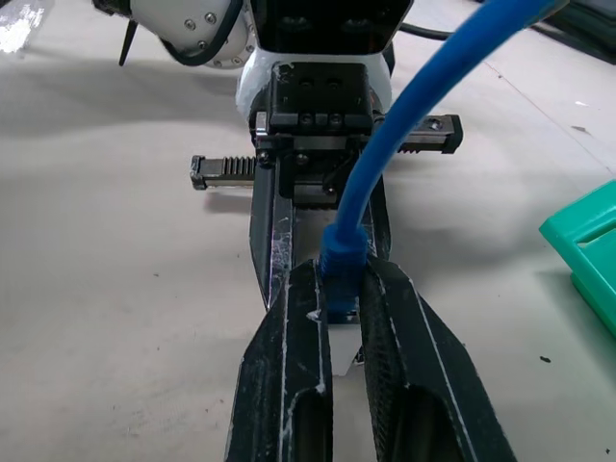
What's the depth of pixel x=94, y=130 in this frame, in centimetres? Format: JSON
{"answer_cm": 18.4}

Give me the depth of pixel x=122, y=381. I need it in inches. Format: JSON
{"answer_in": 4.3}

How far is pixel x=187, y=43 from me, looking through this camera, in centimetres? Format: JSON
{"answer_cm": 19.9}

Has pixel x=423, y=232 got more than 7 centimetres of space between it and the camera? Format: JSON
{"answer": true}

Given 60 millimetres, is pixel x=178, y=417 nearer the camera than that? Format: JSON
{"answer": false}

